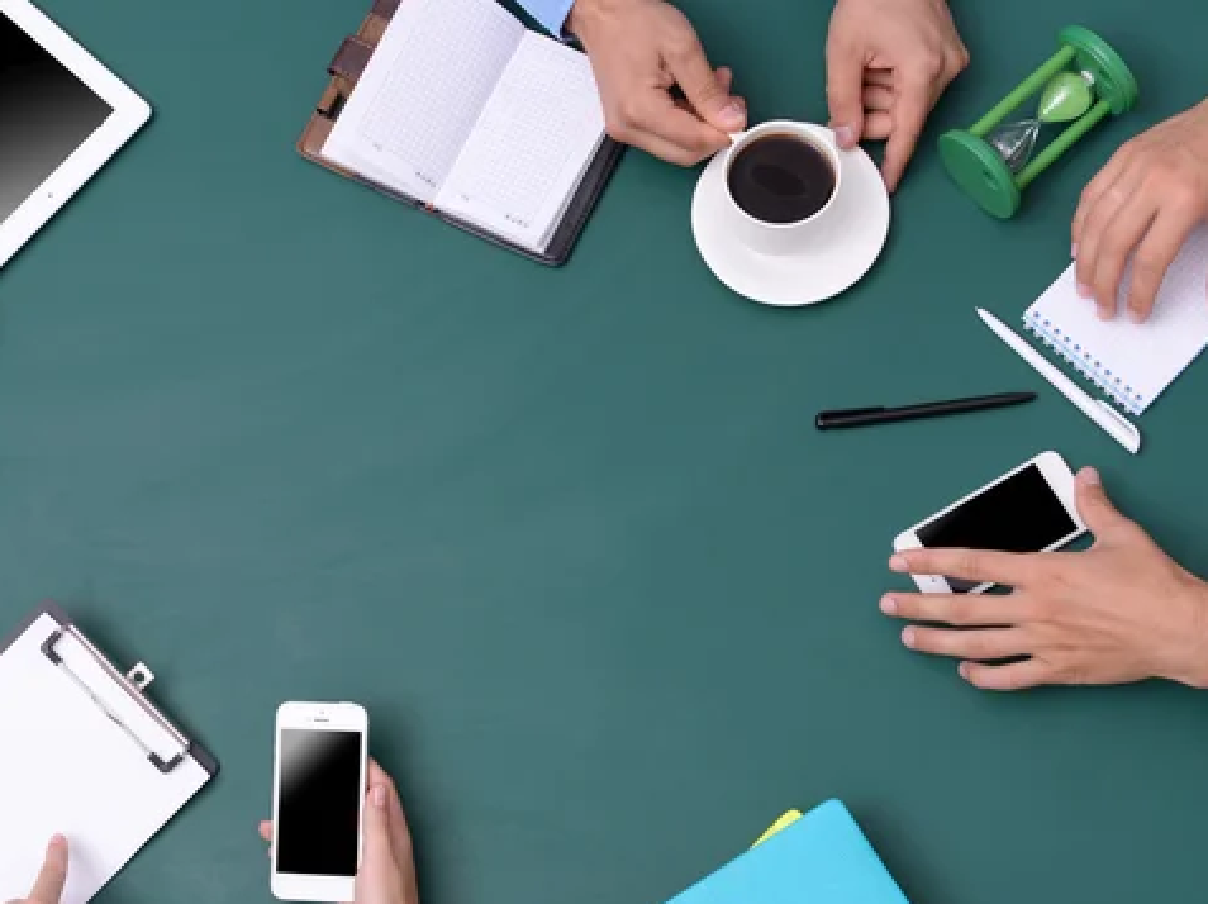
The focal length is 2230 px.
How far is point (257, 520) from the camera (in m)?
1.44
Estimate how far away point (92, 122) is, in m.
1.49
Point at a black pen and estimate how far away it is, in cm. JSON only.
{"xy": [915, 411], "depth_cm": 139.7}
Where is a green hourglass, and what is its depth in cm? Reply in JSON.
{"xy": [1057, 105], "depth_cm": 139.1}
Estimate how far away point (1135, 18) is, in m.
1.44
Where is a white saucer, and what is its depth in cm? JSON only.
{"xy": [806, 264], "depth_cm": 141.0}
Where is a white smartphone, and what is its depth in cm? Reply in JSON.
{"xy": [317, 801], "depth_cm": 137.6}
